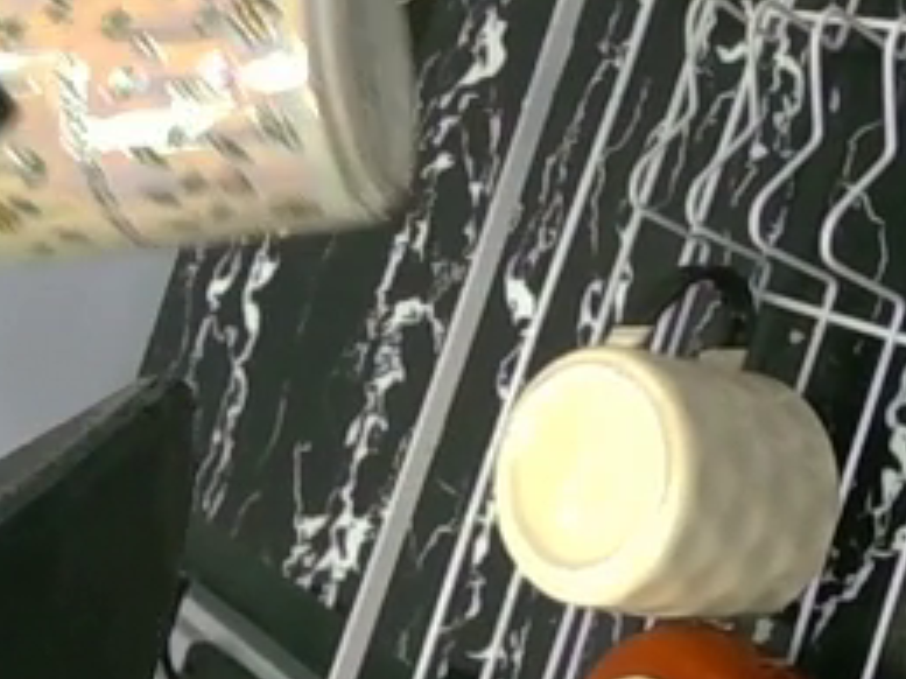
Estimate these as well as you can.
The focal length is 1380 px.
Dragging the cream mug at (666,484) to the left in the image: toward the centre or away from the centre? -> Toward the centre.
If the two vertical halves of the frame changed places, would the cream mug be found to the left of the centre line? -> Yes.
